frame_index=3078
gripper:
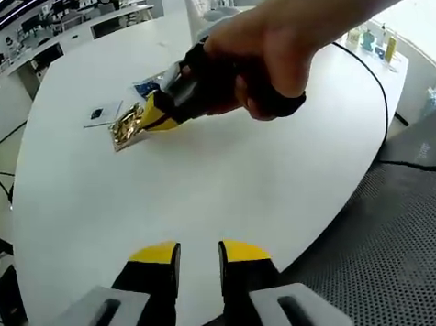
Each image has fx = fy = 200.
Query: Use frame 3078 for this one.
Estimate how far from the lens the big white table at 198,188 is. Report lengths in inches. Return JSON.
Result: {"result_in": 8.1}
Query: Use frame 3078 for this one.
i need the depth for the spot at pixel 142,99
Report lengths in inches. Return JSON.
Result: {"result_in": 12.1}
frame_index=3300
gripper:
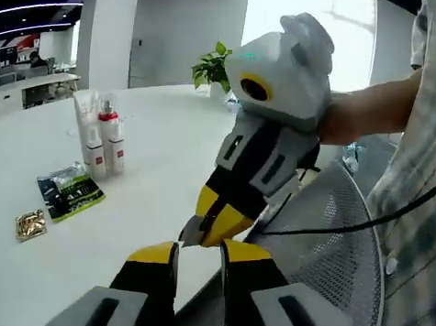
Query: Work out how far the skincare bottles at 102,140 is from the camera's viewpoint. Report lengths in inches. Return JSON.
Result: {"result_in": 13.2}
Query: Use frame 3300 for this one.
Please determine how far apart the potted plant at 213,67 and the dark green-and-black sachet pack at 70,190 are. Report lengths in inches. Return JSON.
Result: {"result_in": 38.9}
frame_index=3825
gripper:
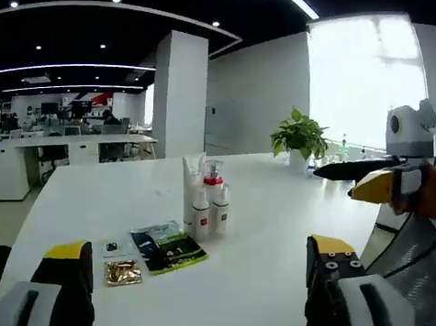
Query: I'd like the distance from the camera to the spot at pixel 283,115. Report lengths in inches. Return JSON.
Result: {"result_in": 107.2}
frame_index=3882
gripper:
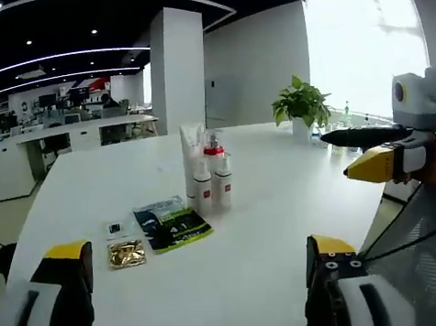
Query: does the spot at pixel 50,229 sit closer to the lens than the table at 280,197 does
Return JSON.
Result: {"result": true}
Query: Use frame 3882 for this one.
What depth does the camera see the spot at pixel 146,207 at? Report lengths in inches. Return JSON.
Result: {"result_in": 16.1}
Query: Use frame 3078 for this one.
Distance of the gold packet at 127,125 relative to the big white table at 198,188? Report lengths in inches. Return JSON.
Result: {"result_in": 5.6}
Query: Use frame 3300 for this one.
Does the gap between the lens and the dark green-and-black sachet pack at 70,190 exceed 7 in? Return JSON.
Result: {"result": true}
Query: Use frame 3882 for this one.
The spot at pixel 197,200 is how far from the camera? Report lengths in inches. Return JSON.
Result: {"result_in": 15.2}
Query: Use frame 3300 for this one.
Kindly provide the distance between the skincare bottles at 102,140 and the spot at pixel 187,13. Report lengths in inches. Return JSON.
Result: {"result_in": 120.1}
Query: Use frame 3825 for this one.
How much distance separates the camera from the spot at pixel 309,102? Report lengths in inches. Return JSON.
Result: {"result_in": 93.2}
